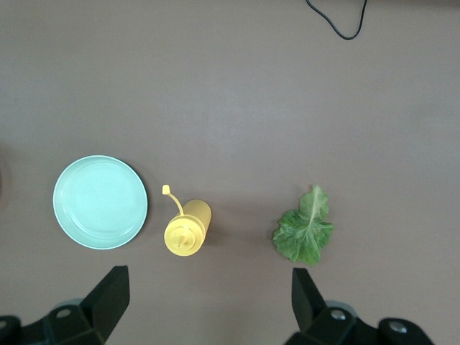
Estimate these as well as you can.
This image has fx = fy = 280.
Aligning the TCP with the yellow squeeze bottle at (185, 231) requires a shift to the left.
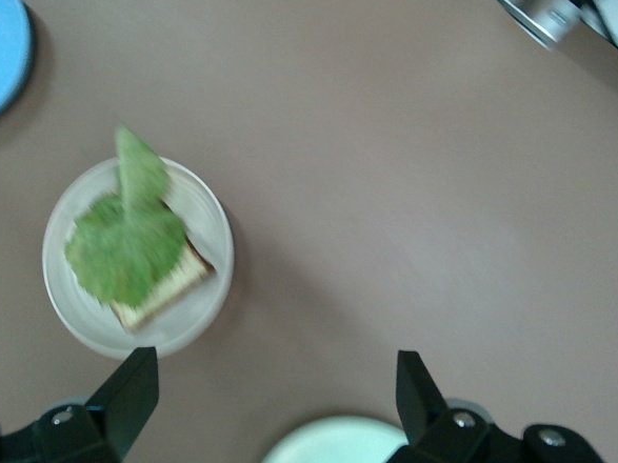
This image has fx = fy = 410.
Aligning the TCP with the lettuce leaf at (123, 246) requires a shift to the left.
